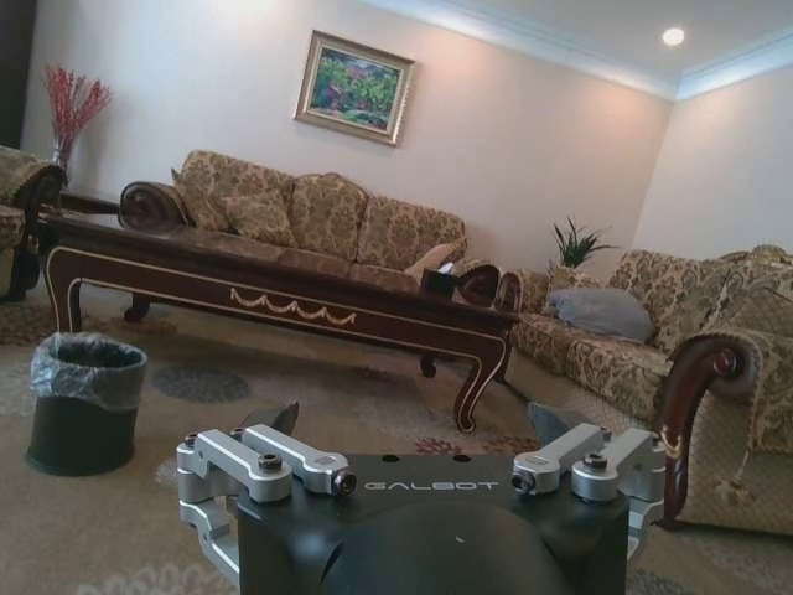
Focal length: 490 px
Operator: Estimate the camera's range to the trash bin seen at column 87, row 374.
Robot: 105.1 cm.
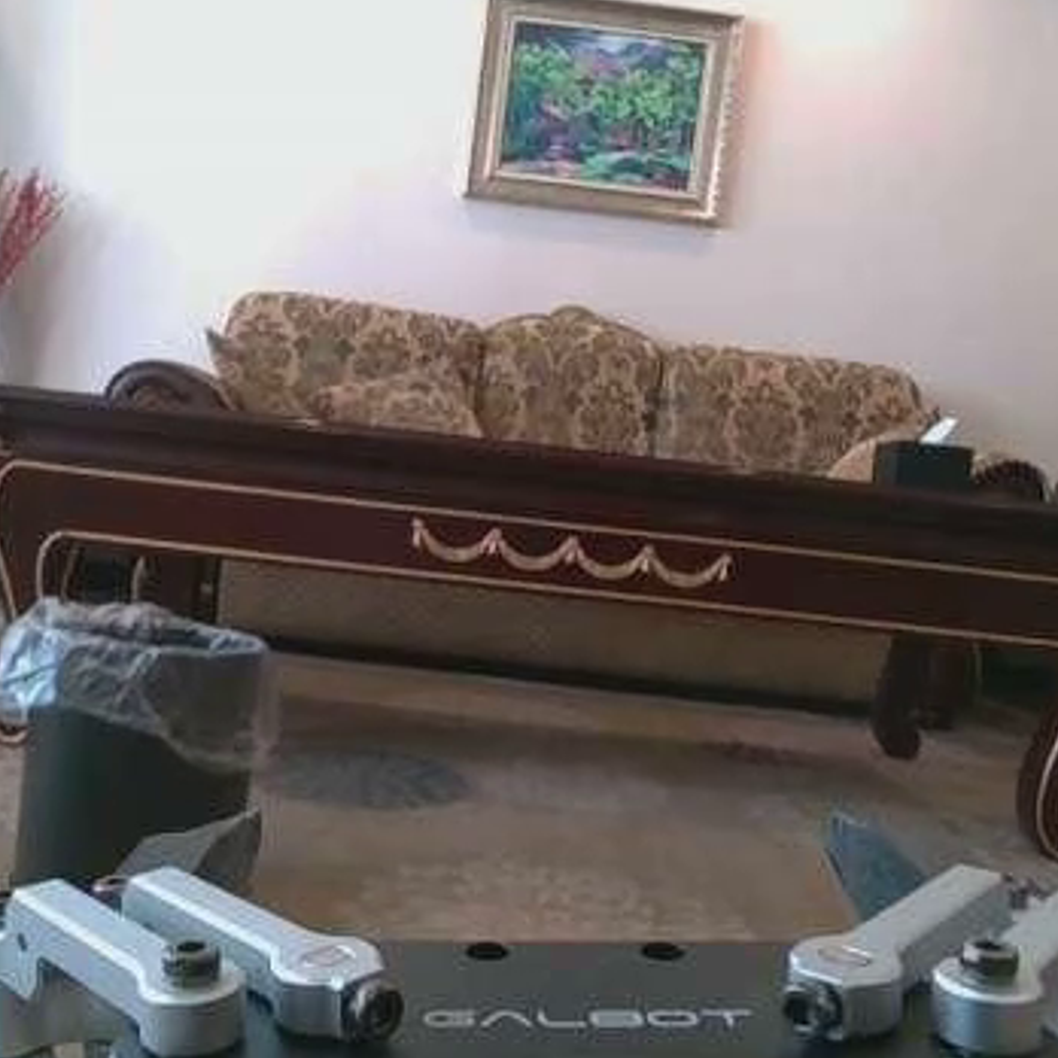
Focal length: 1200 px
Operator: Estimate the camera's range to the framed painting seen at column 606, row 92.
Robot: 369.1 cm.
